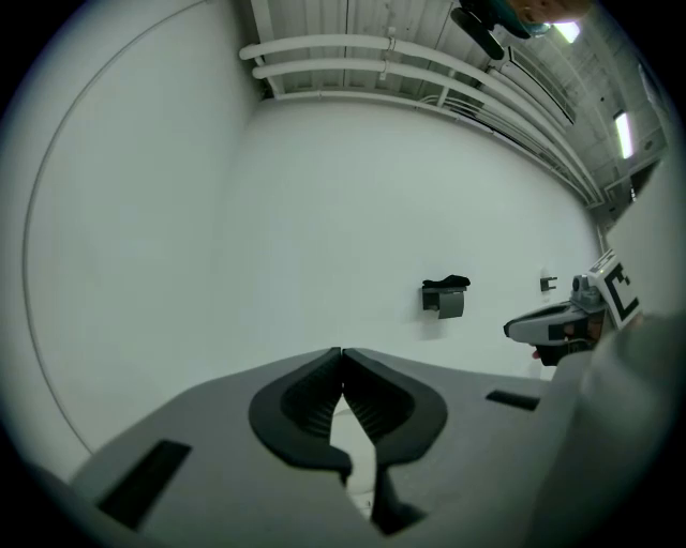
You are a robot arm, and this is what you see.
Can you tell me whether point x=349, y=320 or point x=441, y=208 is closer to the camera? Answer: That would be point x=349, y=320.
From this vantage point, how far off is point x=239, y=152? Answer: About 83.8 cm.
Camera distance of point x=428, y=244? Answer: It's roughly 75.6 cm from the lens.
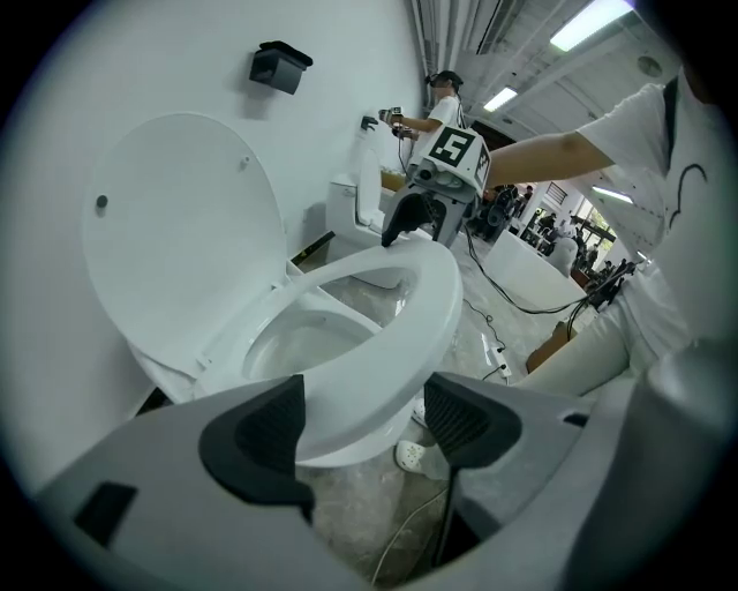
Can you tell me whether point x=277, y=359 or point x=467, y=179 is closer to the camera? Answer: That would be point x=467, y=179.
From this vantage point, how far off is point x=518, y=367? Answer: About 108.4 cm.
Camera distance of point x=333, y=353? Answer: It's roughly 50.5 cm from the lens.
